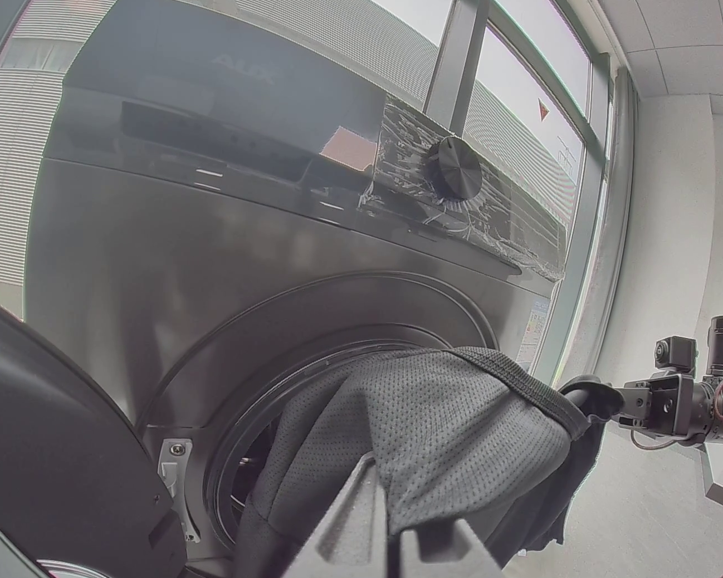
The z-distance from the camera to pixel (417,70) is 95.3 centimeters.
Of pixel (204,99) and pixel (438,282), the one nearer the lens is pixel (204,99).
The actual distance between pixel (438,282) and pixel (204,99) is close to 23.3 centimeters.
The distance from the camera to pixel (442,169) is 22.1 centimeters.
